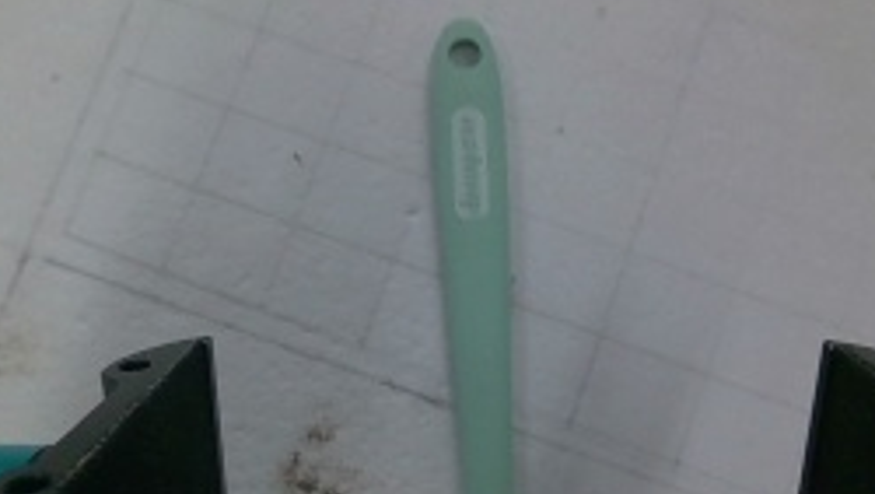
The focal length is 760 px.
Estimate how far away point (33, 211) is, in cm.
16.6
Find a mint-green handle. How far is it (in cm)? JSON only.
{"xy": [470, 166], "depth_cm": 16.5}
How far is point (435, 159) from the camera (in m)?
0.166
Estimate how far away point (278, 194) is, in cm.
16.6
